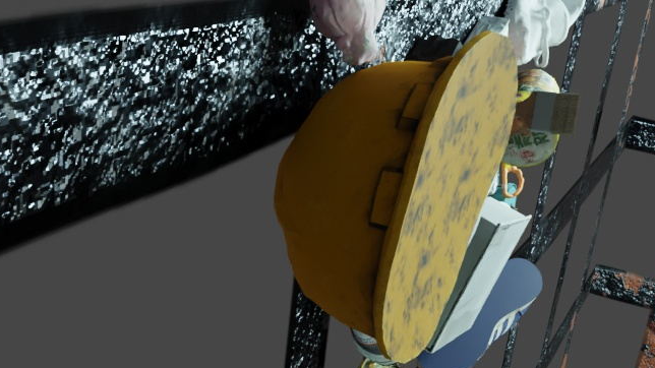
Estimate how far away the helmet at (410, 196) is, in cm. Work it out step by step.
Edge pixels: (498, 33), (383, 356)
Physical span: about 25.1 cm
Span in pixels = sqrt((498 - 383)^2 + (356 - 33)^2) = 343 px
Focal length: about 930 px
Depth = focal length * physical span / span in pixels = 930 * 25.1 / 343 = 68.1 cm
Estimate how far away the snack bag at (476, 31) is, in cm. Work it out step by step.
Edge pixels: (486, 16), (494, 196)
Physical span: about 21.2 cm
Span in pixels = sqrt((494 - 486)^2 + (196 - 16)^2) = 180 px
Depth = focal length * physical span / span in pixels = 930 * 21.2 / 180 = 109.5 cm
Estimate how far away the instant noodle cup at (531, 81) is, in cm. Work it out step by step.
Edge pixels: (542, 69), (523, 167)
Physical span: about 12.9 cm
Span in pixels = sqrt((542 - 523)^2 + (167 - 69)^2) = 100 px
Depth = focal length * physical span / span in pixels = 930 * 12.9 / 100 = 120.0 cm
